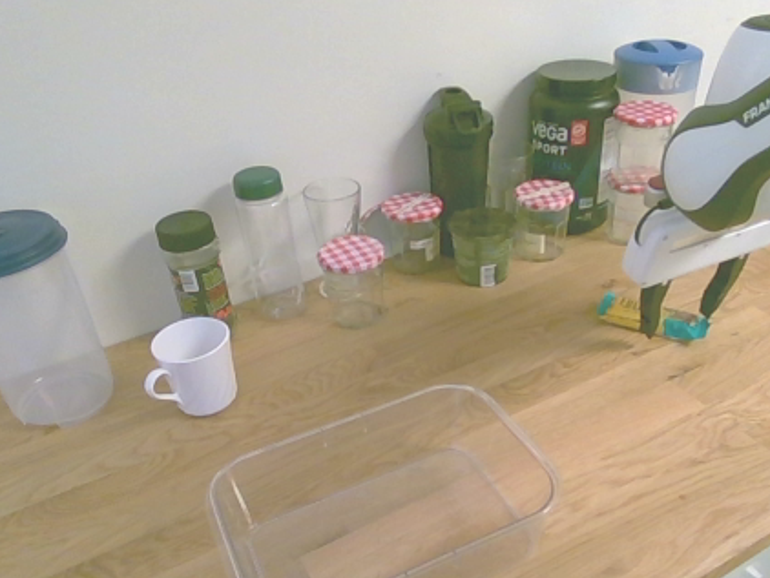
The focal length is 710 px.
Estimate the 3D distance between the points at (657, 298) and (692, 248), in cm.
6.8
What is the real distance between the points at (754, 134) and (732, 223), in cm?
7.9
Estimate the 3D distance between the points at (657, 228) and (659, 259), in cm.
3.7
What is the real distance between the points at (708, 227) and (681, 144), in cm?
6.9
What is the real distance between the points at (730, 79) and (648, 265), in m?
0.183
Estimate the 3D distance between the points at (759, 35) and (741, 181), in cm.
15.5
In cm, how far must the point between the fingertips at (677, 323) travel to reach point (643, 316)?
5.7
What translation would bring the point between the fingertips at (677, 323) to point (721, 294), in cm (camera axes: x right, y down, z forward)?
4.2, -3.3, -2.3
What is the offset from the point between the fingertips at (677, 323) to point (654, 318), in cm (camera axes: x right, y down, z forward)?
-4.5, -0.4, -4.8
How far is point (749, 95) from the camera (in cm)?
50.8
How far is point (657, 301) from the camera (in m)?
0.780
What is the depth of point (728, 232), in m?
0.742
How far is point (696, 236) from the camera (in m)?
0.723
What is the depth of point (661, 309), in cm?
79.3
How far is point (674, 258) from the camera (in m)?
0.728
